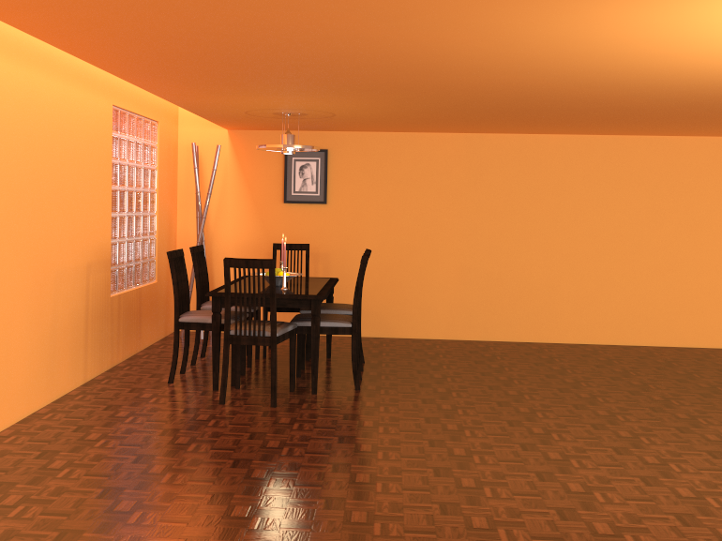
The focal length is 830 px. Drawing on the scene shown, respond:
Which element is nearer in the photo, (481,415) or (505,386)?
(481,415)

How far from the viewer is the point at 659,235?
6859 millimetres

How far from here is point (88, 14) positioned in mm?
2718

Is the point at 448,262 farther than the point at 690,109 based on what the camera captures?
Yes

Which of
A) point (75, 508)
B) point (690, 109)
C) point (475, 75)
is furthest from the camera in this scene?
point (690, 109)

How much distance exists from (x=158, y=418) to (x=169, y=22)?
84.0 inches

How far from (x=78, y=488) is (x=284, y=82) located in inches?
85.4

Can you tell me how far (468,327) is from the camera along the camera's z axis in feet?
22.9

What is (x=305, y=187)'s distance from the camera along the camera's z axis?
691 centimetres

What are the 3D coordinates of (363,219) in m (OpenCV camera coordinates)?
(0.02, -0.42, 6.93)

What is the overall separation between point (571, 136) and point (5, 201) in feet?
15.1

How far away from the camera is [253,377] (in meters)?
5.26

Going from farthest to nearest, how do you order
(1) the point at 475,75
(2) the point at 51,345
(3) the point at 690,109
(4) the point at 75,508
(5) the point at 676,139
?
(5) the point at 676,139 > (3) the point at 690,109 > (2) the point at 51,345 > (1) the point at 475,75 > (4) the point at 75,508

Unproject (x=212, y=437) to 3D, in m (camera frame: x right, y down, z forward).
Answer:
(-0.69, 0.78, 3.89)

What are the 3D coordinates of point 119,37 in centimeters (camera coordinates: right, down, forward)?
(-92, -89, 310)

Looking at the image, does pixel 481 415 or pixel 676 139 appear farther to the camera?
pixel 676 139

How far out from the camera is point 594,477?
3486mm

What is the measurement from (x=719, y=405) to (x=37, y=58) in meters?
4.18

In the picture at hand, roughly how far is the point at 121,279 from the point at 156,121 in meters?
1.39

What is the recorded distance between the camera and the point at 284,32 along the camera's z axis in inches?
117

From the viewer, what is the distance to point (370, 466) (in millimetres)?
3535

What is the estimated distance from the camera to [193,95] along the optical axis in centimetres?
473

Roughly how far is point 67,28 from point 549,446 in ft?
9.00
